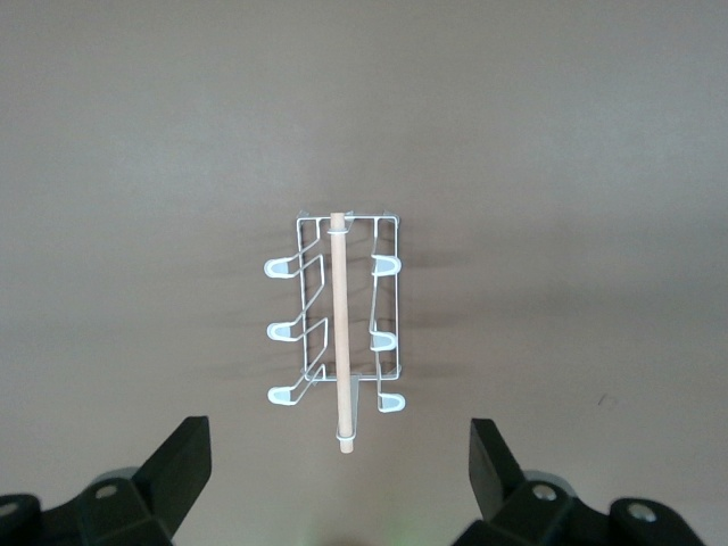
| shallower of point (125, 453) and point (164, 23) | Point (164, 23) |
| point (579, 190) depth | 575 millimeters |
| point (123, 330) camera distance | 622 millimeters |
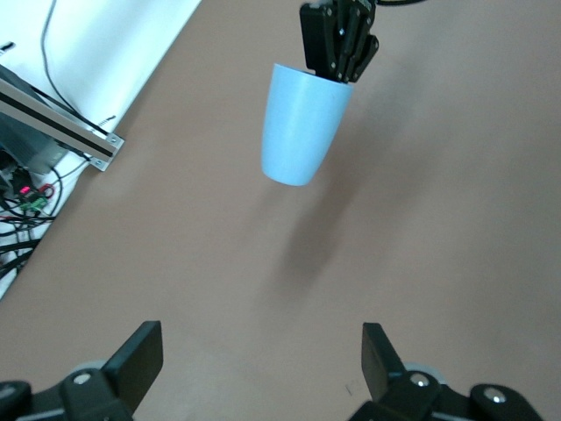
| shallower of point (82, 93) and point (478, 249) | Point (478, 249) |
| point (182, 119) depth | 704 millimeters |
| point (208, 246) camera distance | 661 millimeters |
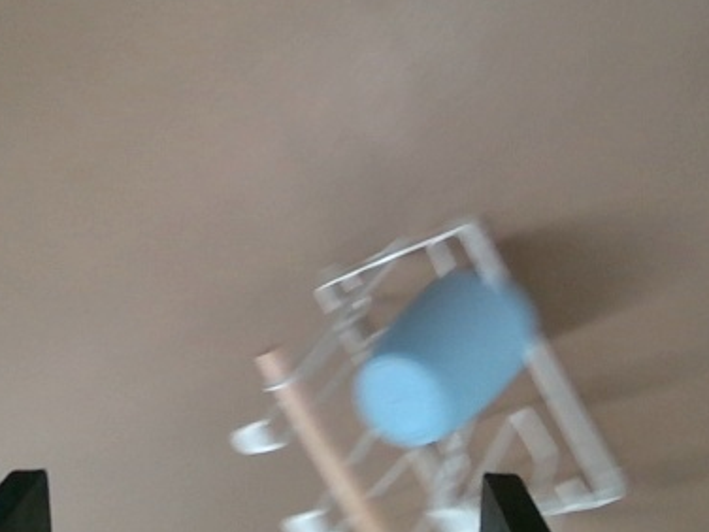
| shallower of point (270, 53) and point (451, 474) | Point (270, 53) |
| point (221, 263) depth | 608 millimeters |
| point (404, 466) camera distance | 621 millimeters |
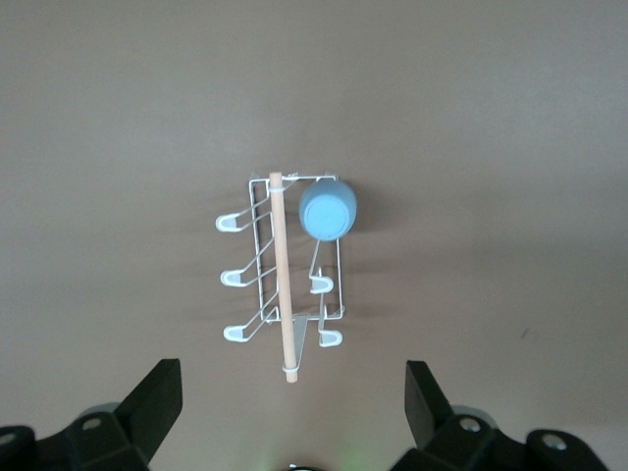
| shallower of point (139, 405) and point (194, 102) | Point (139, 405) |
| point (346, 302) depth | 618 millimeters |
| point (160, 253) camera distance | 616 millimeters |
